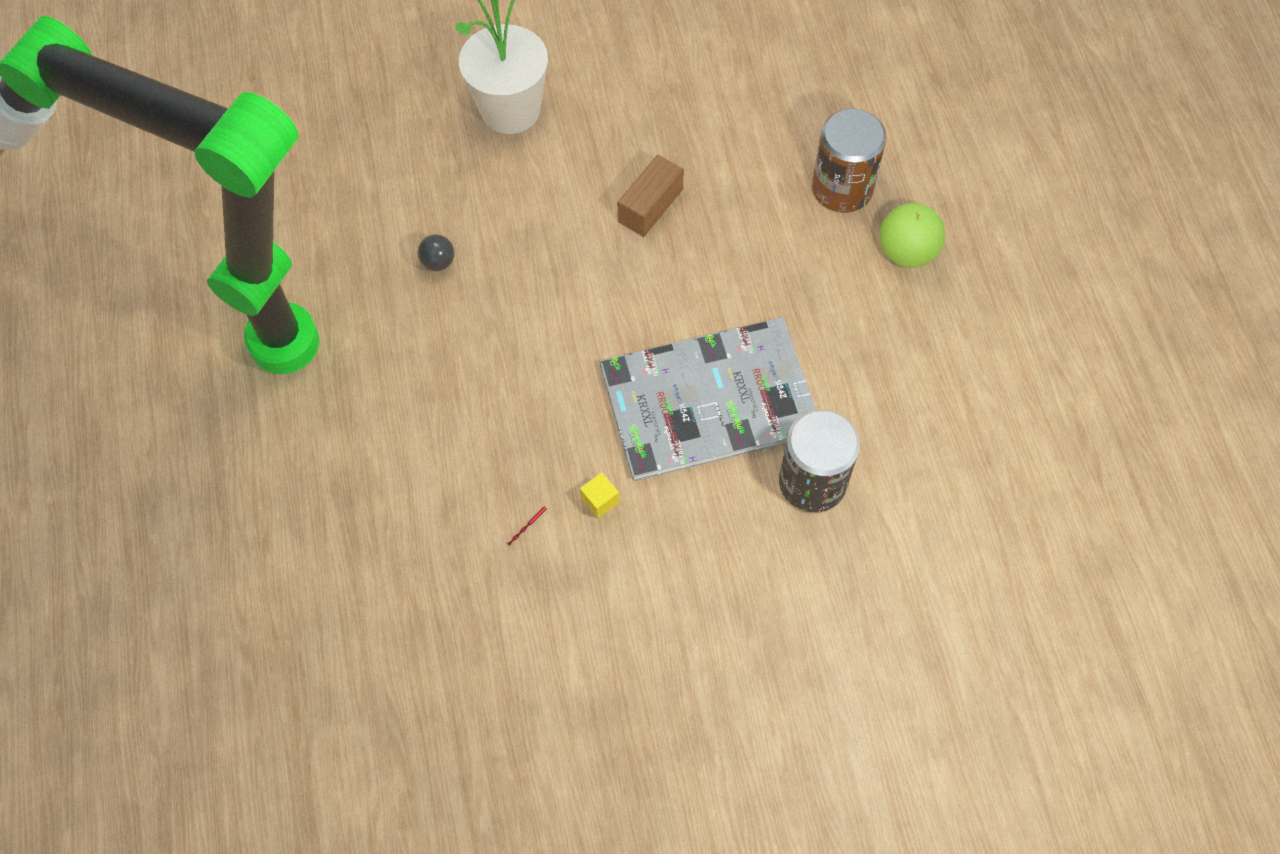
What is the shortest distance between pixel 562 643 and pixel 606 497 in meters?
0.16

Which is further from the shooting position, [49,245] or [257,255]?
[49,245]

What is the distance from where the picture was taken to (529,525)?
1.50 m

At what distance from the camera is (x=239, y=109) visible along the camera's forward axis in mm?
1177

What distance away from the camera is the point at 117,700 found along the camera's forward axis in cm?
142.8

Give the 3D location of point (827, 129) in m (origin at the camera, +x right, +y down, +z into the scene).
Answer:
(0.212, -0.337, 1.588)

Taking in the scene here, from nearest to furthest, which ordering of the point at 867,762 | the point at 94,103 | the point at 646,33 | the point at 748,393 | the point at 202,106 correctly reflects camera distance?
1. the point at 202,106
2. the point at 94,103
3. the point at 867,762
4. the point at 748,393
5. the point at 646,33

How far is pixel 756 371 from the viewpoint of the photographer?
1568 mm

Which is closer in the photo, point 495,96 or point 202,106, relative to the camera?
point 202,106

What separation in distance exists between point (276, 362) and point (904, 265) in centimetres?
71.8

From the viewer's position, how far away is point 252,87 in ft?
5.76

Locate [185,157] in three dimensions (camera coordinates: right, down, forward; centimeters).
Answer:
(-55.4, -32.9, 171.2)

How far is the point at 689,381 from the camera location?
5.128 feet

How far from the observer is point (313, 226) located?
166.9 cm

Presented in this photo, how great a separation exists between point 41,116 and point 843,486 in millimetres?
905

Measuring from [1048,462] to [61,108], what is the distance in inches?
49.67

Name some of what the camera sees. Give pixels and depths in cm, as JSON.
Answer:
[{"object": "can", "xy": [848, 160], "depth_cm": 157.4}]

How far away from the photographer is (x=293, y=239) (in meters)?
1.66
